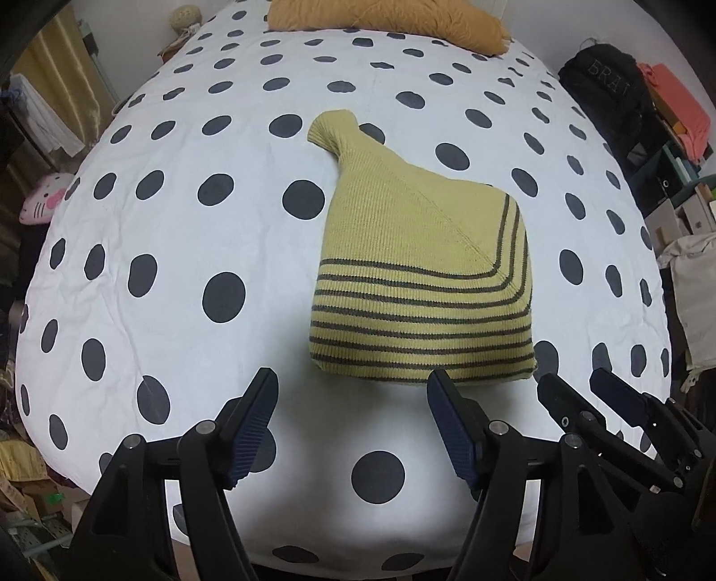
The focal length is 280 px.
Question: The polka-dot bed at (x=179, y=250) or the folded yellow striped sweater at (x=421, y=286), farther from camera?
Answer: The polka-dot bed, by depth.

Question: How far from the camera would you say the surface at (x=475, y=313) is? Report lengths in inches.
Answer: Close to 10in.

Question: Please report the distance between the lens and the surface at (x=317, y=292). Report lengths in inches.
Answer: Somewhere near 11in.

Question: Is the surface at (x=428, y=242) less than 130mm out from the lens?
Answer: no

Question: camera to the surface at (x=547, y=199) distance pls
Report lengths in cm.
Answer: Somewhere near 38cm.

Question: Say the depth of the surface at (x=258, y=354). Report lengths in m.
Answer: Approximately 0.28m.

